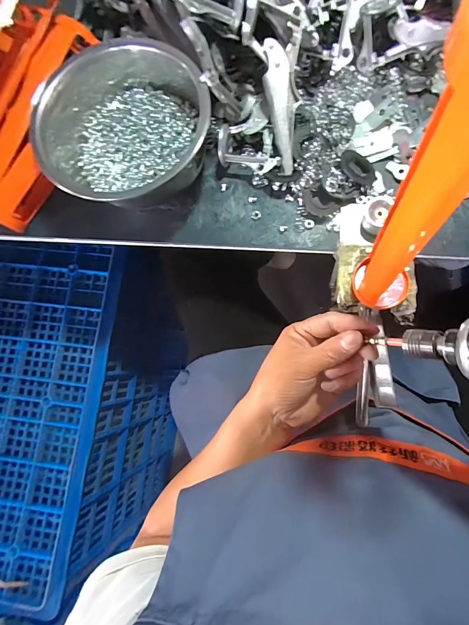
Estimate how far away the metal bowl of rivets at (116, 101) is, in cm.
35.5
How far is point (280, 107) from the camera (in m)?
0.34
